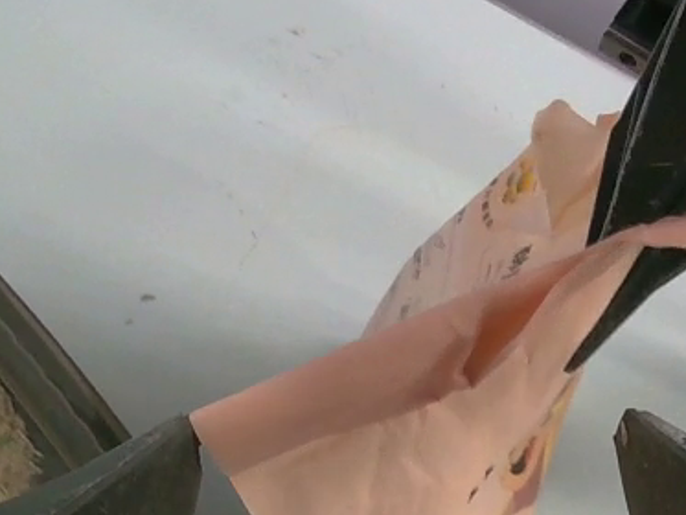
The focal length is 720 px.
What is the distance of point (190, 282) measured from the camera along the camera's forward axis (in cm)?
45.8

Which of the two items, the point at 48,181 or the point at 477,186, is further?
the point at 477,186

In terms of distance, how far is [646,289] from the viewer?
0.577ft

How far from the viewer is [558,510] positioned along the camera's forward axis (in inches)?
16.82

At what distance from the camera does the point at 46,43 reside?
53.9cm

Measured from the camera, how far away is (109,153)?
499mm

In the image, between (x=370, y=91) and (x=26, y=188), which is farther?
(x=370, y=91)

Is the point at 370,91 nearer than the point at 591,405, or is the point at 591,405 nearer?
the point at 591,405

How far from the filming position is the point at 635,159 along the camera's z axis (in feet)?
0.552

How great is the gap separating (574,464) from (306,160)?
0.932 feet

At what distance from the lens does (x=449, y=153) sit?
0.576 meters

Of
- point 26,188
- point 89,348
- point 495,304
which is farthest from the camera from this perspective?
point 26,188

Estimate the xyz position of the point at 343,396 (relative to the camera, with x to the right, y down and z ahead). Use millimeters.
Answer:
(0, 32, 162)

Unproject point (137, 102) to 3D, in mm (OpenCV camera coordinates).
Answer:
(-141, -106, 529)

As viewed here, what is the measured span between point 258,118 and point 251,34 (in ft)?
0.290

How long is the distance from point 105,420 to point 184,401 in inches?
3.14

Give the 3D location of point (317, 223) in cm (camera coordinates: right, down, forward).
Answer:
(-1.7, -2.3, 50.7)

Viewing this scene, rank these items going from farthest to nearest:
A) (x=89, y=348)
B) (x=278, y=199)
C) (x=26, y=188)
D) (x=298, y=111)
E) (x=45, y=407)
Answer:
(x=298, y=111) → (x=278, y=199) → (x=26, y=188) → (x=89, y=348) → (x=45, y=407)

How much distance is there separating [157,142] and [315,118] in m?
0.119

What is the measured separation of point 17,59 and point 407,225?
28.7 centimetres

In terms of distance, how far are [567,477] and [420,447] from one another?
31.2 cm

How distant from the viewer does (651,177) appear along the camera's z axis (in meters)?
0.168

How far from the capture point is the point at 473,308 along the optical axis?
0.157m
